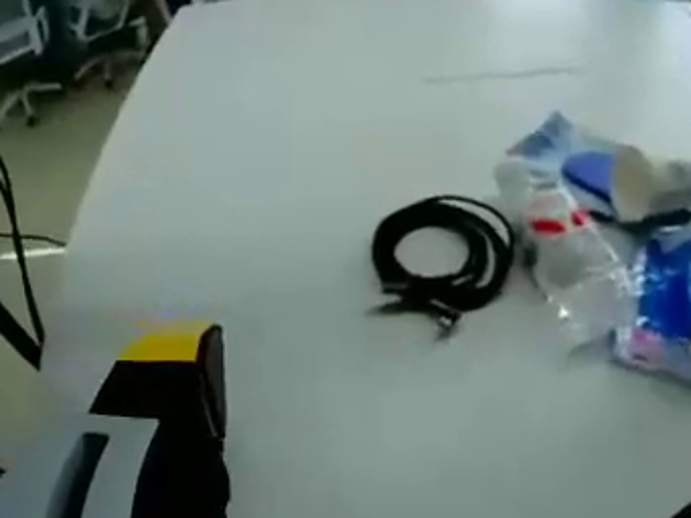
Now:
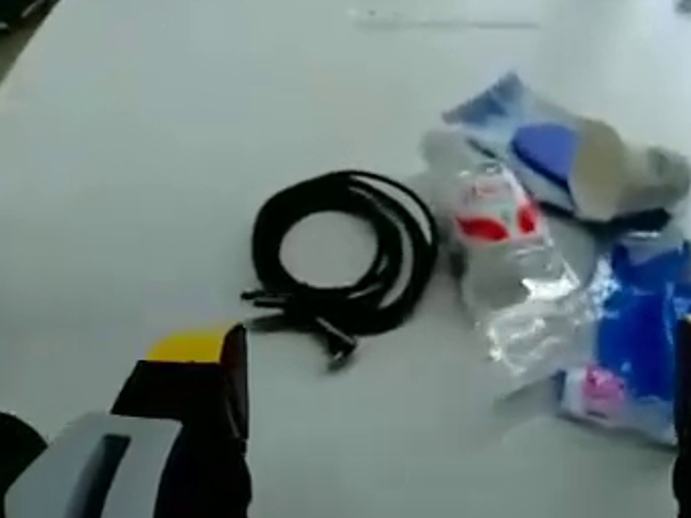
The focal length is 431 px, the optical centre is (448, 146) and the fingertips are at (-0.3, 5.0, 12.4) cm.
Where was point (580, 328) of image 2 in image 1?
[625, 299]
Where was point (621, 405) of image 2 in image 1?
[658, 351]
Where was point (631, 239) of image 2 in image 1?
[661, 234]
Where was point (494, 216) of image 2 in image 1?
[554, 217]
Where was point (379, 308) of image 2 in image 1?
[476, 288]
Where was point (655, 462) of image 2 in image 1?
[684, 397]
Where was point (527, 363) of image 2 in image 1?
[587, 325]
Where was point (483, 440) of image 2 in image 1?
[555, 383]
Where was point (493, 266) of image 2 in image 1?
[557, 257]
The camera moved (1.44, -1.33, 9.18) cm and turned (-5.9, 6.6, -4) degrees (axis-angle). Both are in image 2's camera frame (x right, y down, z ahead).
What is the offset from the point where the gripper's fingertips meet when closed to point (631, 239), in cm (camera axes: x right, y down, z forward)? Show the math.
Match in image 1: (661, 234)
Lens distortion: too large to triangulate
Depth by eye ~ 28.3 cm
Right of the camera ~ 13.0 cm
Down from the camera ~ 6.6 cm
Offset = (right, down, depth) - fingertips = (13.0, 6.6, 28.3) - (-0.3, 5.0, 12.4) = (13.3, 1.6, 15.9) cm
Would the fingertips close on that exact spot? no
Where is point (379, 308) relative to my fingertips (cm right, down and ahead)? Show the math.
Match in image 1: (476, 288)
Lens distortion: small
With the camera's turn undone = (476, 288) rotated by (5.9, -6.6, 4) degrees = (418, 240)
Parallax in y = 240 - 308 = -68 px
Pixels from centre = 240 - 146 = 94 px
Depth = (focal length * move down - pixels from centre * move ahead) / parallax = (431 * (-1.33) - 94 * 9.18) / (-68) = (-573.23 - 862.92) / (-68) = -1436.15 / (-68) = 21.1 cm
Right of the camera ~ -3.6 cm
Down from the camera ~ 8.5 cm
Offset = (right, down, depth) - fingertips = (-3.6, 8.5, 21.1) - (-0.3, 5.0, 12.4) = (-3.3, 3.5, 8.7) cm
Would the fingertips close on that exact spot? no
